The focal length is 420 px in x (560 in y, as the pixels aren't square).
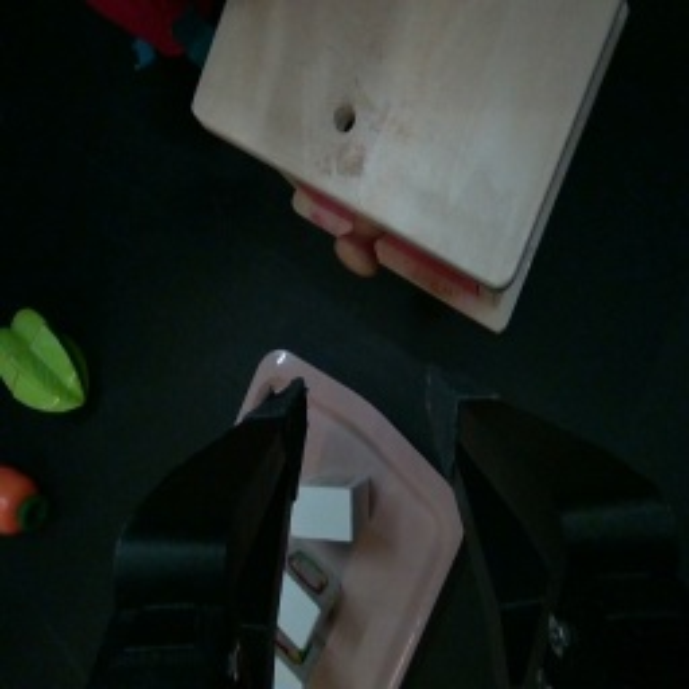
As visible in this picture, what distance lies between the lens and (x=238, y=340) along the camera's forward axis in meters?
0.304

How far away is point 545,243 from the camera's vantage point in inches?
9.44

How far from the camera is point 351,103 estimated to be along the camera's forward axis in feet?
0.539

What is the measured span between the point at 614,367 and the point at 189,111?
0.329 metres

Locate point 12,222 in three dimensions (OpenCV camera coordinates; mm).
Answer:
(-323, -87, 403)

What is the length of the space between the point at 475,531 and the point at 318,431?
0.172 meters

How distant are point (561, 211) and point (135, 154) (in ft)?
1.076

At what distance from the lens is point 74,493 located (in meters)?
0.348

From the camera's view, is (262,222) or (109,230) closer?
(262,222)

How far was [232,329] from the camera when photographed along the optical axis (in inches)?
12.07

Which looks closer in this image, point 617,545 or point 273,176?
point 617,545

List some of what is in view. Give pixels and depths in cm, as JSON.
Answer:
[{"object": "handle", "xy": [359, 248], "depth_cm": 21.1}]

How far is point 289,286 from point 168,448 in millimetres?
133

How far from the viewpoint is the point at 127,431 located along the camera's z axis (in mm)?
333

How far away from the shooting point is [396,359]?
0.865 feet

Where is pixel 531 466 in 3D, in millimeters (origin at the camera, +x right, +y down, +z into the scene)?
(37, 18, 83)

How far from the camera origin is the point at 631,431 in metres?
0.218
